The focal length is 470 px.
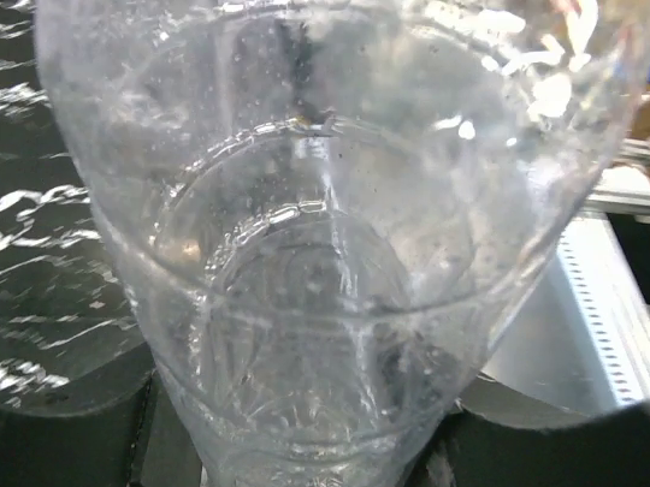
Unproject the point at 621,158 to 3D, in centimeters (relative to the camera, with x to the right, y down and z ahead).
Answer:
(51.5, -14.8, 83.4)

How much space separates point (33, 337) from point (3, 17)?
392mm

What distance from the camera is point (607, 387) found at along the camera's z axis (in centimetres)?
59.5

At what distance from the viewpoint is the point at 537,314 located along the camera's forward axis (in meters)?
0.62

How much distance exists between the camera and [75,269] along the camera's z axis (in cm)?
43.0

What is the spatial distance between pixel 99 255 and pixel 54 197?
0.253ft

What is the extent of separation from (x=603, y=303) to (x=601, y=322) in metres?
0.03

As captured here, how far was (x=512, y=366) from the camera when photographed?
56.4 centimetres

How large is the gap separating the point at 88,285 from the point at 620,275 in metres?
0.71

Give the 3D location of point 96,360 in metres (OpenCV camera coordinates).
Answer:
(-0.202, 0.103, 0.401)

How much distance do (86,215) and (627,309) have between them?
0.71 metres

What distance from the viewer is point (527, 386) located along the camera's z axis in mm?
556

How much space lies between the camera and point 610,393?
59.3 cm

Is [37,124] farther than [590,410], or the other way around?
[590,410]

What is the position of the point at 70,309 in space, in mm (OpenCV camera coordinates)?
(-231, 60, 413)

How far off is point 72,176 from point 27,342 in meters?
0.18

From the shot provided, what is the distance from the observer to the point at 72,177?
47.3 cm

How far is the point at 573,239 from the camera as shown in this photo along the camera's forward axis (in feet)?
2.31

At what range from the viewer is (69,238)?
442mm
